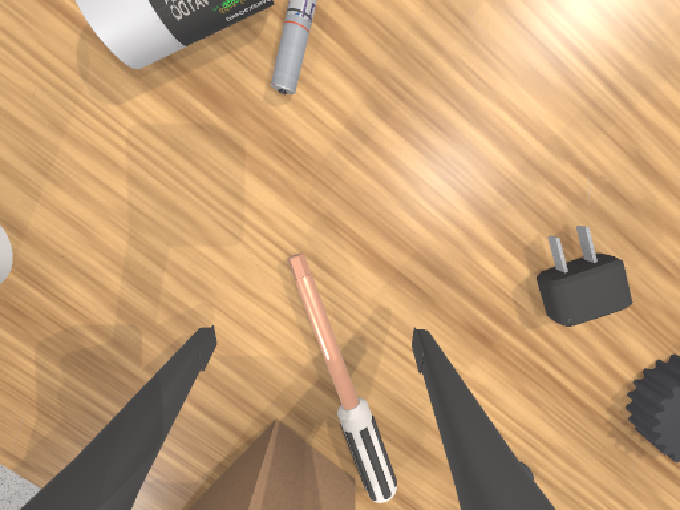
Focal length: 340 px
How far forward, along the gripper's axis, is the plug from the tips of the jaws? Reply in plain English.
Ignoring sideways offset, the plug is ahead of the fingertips along the gripper's axis by 1.6 centimeters.
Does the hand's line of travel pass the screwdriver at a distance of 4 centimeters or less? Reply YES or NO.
NO
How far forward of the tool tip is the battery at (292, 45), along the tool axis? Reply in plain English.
Moving straight along its axis, the tool tip reaches the level of the battery at (292, 45) after 4.8 centimeters.
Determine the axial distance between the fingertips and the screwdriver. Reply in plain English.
Along the tool axis, the screwdriver sits beyond the tool tip by 0.9 centimeters.
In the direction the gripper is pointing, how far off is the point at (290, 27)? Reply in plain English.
Along where the gripper points, the separation between its tips and the point at (290, 27) is 4.9 centimeters.
